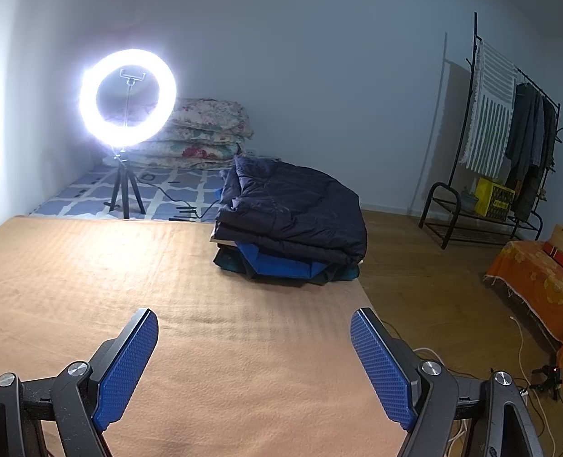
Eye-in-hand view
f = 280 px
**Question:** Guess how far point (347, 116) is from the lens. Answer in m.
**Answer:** 1.942

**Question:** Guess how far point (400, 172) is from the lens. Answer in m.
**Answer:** 2.246

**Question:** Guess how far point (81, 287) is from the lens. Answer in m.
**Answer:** 0.430

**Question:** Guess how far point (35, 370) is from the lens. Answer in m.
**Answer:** 0.241

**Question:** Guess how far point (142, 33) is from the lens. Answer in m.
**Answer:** 1.378

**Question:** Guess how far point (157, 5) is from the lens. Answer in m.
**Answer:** 1.311

